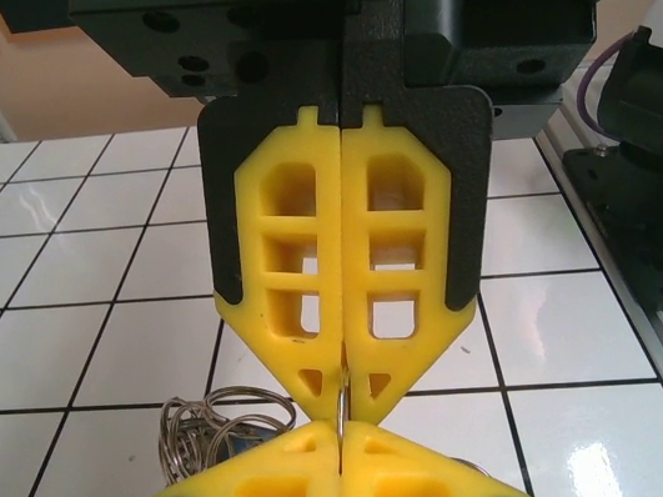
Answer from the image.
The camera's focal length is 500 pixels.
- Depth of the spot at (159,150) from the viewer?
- That's 0.595 meters.
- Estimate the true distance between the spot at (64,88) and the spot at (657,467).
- Best guess: 0.771 meters.
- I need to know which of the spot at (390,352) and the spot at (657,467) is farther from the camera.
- The spot at (657,467) is further.
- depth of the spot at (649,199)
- Roughly 0.378 meters from the viewpoint.
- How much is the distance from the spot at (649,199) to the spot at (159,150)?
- approx 0.508 meters
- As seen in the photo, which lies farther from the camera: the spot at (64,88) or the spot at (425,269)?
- The spot at (64,88) lies farther out.
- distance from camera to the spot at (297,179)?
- The camera is 0.097 meters from the spot at (297,179).
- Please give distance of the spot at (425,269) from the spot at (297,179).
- Roughly 0.030 meters.
